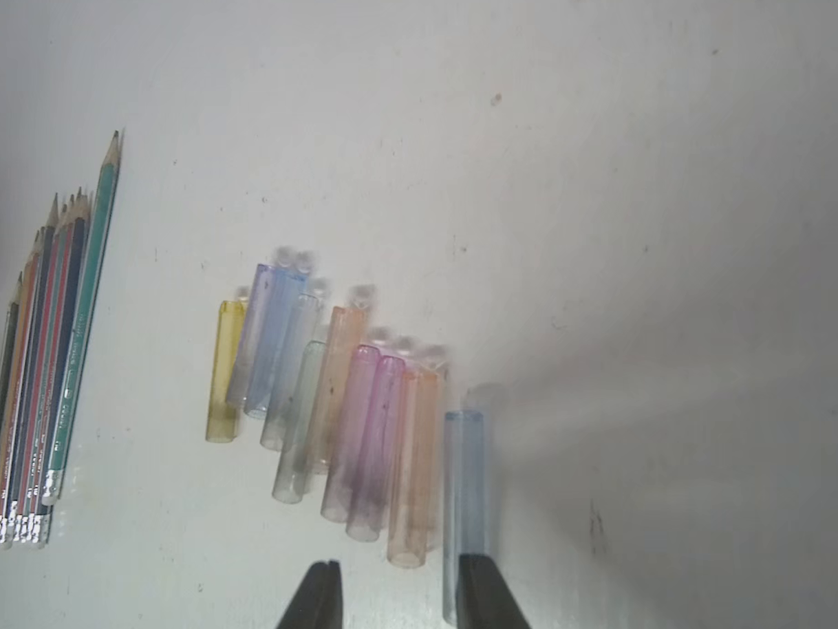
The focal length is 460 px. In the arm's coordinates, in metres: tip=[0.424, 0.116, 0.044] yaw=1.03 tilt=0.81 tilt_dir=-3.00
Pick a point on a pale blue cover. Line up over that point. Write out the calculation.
Pale blue cover: at (462, 486)
Spot straight below the gripper: (440, 549)
Error right in the picture: about 0.006 m
Error up in the picture: about 0.015 m
Picture right, in the arm's axes = (cos(yaw), sin(yaw)) = (cos(1.03), sin(1.03)) = (0.515, 0.857)
Picture up, in the arm's axes = (-sin(yaw), cos(yaw)) = (-0.857, 0.515)
Move = error right * picture right + error up * picture up = 0.006 * (0.515, 0.857) + 0.015 * (-0.857, 0.515) = (-0.010, 0.013) m
New position = tip + move = (0.424, 0.116) + (-0.010, 0.013) = (0.414, 0.129) m
Distance to move = sqrt((-0.010)^2 + 0.013^2) = 0.016 m
Already lined up (within 0.02 m)? 0.016 < 0.02, so yes
